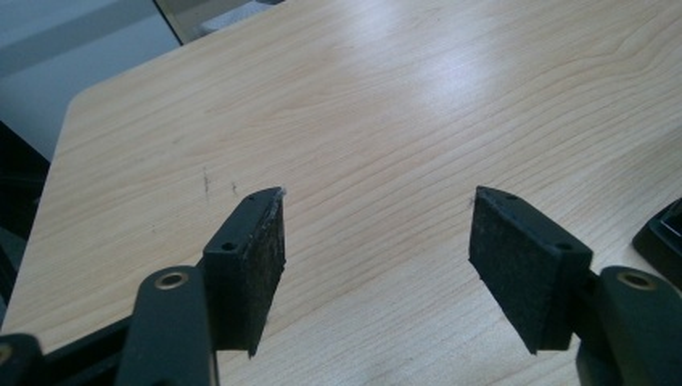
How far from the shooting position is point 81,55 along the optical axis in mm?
1156

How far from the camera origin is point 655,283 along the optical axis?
61mm

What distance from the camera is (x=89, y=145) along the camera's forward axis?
1.145 feet

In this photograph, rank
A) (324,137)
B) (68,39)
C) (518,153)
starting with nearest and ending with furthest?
1. (518,153)
2. (324,137)
3. (68,39)

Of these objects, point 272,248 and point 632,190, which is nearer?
point 272,248

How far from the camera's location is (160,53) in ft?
4.109

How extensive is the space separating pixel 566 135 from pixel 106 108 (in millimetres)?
446

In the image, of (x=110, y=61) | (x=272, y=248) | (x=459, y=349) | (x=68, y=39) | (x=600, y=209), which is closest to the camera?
(x=272, y=248)

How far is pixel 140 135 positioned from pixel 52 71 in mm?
1176

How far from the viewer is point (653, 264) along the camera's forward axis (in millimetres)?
152

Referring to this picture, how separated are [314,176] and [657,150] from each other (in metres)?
0.200

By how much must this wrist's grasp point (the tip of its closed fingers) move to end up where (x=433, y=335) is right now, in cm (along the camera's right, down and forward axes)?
(3.3, 5.8, 4.6)

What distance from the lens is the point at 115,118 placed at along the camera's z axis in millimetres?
372

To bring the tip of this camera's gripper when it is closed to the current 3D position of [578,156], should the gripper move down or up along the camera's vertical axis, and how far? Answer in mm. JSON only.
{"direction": "up", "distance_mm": 28}

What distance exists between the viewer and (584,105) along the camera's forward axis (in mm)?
224

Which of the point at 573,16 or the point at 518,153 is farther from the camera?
the point at 573,16

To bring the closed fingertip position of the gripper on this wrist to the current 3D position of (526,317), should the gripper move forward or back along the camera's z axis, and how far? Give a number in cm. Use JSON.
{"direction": "back", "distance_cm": 3.6}

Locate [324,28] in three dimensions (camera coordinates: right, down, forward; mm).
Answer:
(-19, -181, 382)

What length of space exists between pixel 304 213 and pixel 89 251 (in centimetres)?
16.5

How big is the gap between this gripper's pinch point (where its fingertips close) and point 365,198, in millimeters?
107

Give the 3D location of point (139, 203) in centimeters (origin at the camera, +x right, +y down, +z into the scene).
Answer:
(-15.9, 0.9, 27.3)

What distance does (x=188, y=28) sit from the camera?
1.291 m

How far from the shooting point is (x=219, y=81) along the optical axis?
0.366m

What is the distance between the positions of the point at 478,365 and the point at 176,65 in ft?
1.436

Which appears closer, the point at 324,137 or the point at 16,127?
the point at 324,137

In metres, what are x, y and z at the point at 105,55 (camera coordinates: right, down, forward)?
(-0.808, -0.469, 1.184)

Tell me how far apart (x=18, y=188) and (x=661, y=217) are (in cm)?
152.0
